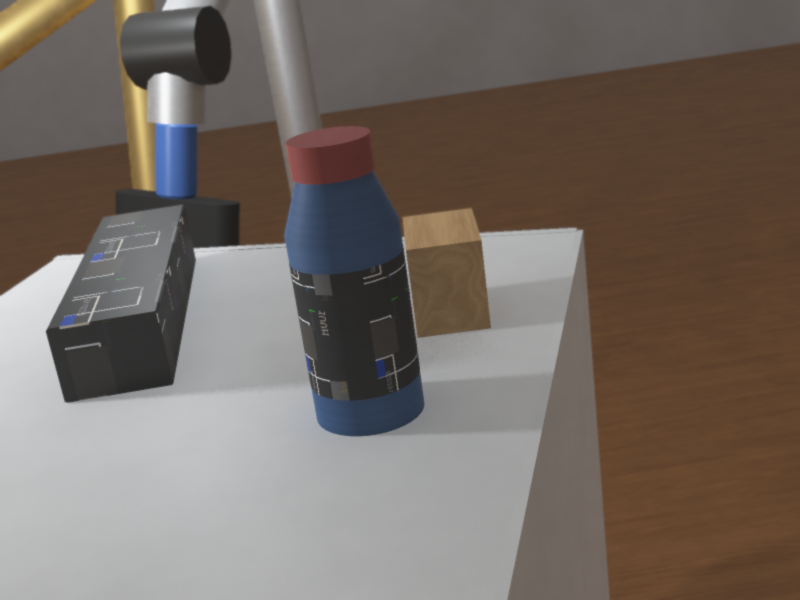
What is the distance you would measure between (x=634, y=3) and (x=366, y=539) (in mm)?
3933

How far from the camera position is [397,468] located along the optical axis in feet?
1.222

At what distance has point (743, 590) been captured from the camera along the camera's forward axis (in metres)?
1.164

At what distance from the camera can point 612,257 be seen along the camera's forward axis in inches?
85.78

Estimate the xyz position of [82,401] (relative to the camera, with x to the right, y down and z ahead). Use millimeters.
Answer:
(-136, 43, 460)

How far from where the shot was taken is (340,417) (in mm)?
397

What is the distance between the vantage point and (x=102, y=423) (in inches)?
17.21

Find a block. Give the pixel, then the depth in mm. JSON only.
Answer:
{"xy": [446, 273], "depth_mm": 466}

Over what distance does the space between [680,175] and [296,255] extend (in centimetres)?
240.9

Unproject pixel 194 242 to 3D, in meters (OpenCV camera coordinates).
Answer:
(-0.199, -0.056, 1.042)

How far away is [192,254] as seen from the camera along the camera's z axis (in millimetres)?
611

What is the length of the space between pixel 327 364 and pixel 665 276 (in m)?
1.739

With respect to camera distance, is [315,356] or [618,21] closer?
[315,356]

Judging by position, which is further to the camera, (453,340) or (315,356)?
(453,340)

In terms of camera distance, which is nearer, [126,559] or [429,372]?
[126,559]

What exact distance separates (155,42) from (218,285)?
19.47 inches

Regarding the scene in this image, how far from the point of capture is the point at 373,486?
363mm

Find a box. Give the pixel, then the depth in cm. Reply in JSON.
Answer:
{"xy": [125, 306], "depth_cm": 46.1}

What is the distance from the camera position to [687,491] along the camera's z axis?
1.356 metres
